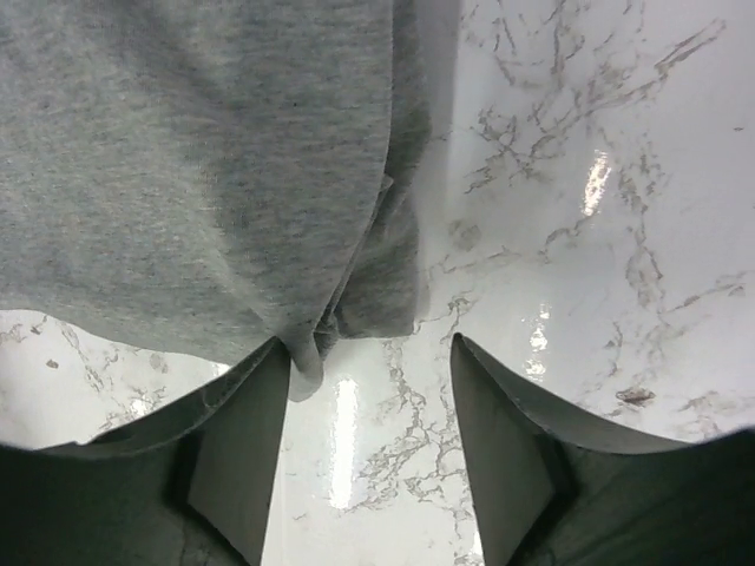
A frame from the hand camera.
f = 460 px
1. Right or left: which way to slide the gripper toward the grey t-shirt located at 208,158?
Left
2. How far forward is the grey t-shirt located at 208,158, measured from the fingertips along where the gripper points?
3.3 centimeters
